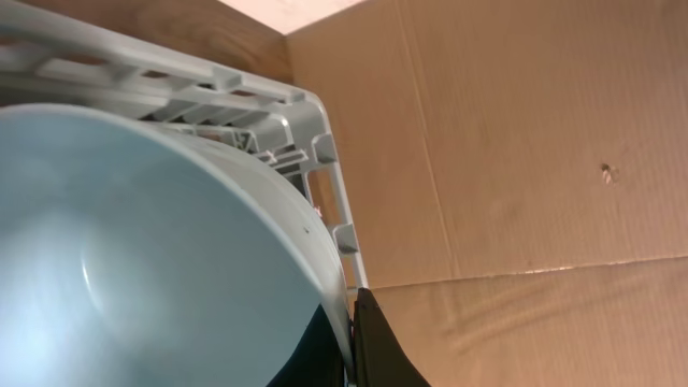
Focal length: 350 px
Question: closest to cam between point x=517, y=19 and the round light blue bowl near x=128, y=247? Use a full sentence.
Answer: Out of point x=517, y=19 and the round light blue bowl near x=128, y=247, closest to the camera is the round light blue bowl near x=128, y=247.

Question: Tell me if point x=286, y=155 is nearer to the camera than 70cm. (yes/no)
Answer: yes

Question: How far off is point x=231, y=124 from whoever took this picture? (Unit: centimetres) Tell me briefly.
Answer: The distance from the camera to point x=231, y=124 is 33.2cm.

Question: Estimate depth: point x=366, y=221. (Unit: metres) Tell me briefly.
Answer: From the viewpoint of this photo, point x=366, y=221 is 0.518m away.

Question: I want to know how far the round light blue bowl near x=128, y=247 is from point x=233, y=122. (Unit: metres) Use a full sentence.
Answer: The straight-line distance between the round light blue bowl near x=128, y=247 and point x=233, y=122 is 0.207m.

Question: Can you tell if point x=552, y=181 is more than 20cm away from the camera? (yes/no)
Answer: yes

